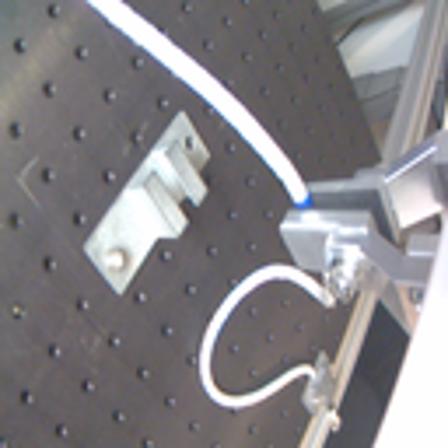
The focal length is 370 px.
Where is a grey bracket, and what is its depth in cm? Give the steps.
Pixel: (148, 211)
Edge pixels: (128, 187), (185, 228)
Size in the image = √((185 - 128)² + (228 - 187)²) = 70 px
True size ≈ 3.5 cm
Distance = focal length × true size / size in the image = 370 × 3.5 / 70 = 18.5 cm
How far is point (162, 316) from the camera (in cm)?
21.8
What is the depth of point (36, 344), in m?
0.172
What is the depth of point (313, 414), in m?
0.305
